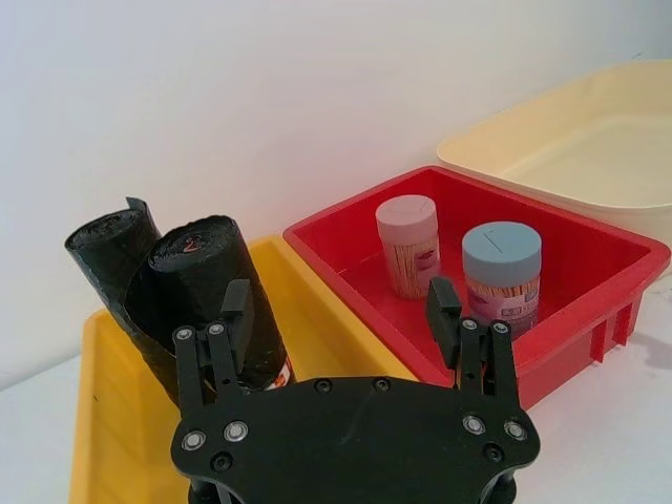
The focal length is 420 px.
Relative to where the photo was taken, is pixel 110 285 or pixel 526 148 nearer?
pixel 110 285

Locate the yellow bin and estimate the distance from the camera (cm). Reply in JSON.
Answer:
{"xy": [96, 411], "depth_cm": 24.4}

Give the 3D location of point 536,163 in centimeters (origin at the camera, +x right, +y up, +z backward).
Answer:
(26.4, 11.0, -54.8)

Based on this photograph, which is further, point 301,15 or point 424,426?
point 301,15

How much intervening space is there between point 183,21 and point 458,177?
286mm

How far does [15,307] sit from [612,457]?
1.513ft

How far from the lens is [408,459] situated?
100mm

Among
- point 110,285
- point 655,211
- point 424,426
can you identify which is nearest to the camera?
point 424,426

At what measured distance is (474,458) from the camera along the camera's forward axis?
10.0 cm

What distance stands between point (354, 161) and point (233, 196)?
0.464ft

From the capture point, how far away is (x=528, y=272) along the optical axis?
264 millimetres

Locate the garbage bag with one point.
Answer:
[205,277]

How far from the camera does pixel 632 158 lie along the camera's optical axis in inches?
19.95

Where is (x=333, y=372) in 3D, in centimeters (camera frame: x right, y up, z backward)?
(-0.3, -9.4, -30.8)

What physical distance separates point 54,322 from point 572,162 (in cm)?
62.3

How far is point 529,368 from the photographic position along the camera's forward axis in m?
0.21

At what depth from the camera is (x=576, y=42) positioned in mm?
565

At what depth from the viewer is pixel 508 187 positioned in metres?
0.38

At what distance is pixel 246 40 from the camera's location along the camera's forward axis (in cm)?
36.8
